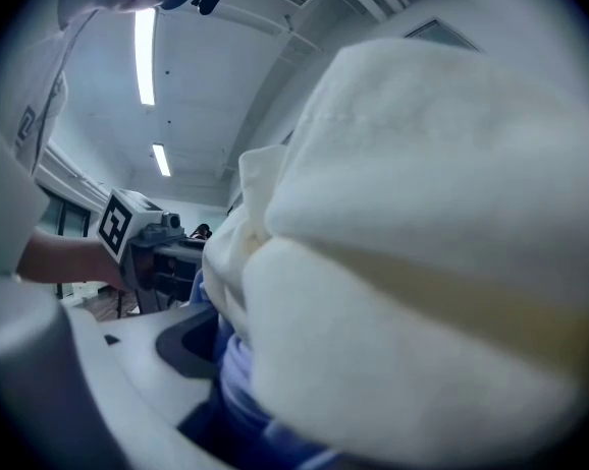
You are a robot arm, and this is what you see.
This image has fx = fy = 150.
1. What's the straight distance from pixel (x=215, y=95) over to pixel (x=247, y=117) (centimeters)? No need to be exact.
approx 67 centimetres
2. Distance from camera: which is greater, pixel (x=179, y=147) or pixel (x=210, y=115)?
Pixel (x=179, y=147) is more distant.
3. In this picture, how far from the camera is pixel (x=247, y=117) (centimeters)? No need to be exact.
That's 216 centimetres.
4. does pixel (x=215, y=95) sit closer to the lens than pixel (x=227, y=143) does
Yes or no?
Yes.
